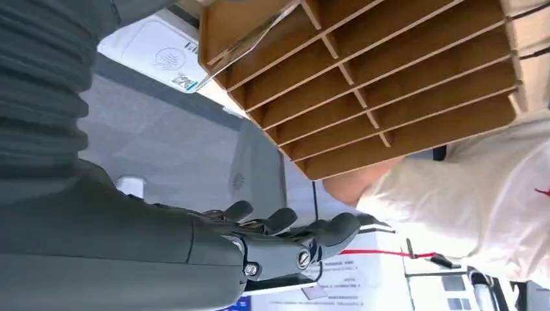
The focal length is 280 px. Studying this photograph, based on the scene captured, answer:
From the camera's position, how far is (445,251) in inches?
22.70

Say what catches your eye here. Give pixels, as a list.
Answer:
- card reader (159, 55)

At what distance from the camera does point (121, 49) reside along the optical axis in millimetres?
277

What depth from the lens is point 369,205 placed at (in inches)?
23.36

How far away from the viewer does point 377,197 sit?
58.4 centimetres

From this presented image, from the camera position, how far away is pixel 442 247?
0.575 metres

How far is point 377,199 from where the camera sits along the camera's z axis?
1.920 feet

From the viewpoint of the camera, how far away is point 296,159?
0.322 meters

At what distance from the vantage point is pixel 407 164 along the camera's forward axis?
598mm
